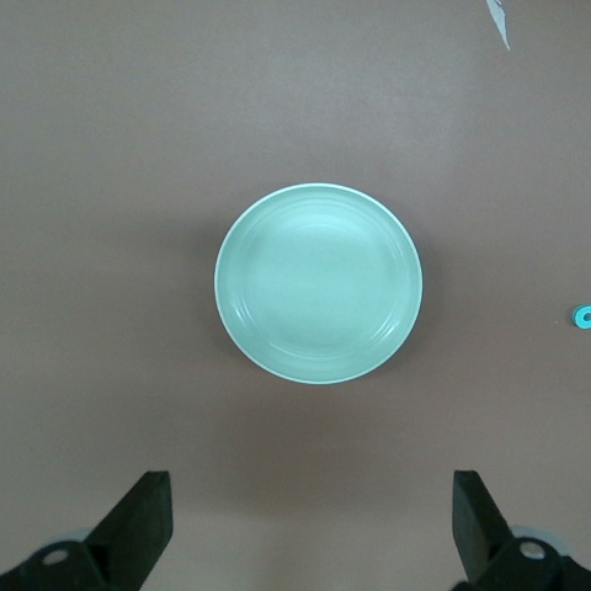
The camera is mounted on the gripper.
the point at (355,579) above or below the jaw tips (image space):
below
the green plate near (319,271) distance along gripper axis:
31.2 cm
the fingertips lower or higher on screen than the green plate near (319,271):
lower
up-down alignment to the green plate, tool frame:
6.4 cm up
